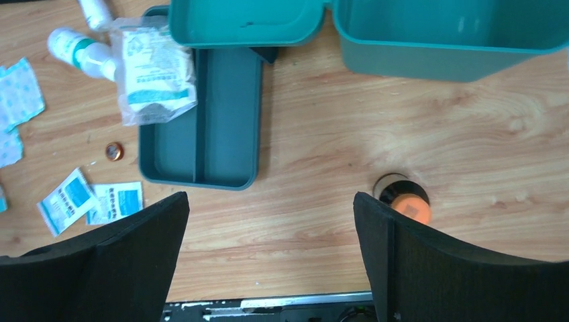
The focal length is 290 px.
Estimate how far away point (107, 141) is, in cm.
40.5
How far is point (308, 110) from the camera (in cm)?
34.1
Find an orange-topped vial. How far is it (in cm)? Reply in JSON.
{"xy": [398, 191], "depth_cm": 25.4}
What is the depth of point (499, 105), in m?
0.297
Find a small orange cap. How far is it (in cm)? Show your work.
Location: (409, 204)
Edge pixels: (396, 198), (430, 215)
Span in the image = √((430 - 396)² + (215 - 198)²) = 38 px
Physical span ≈ 2.9 cm
Depth = focal length · physical span / span in the image = 290 · 2.9 / 38 = 22.1 cm
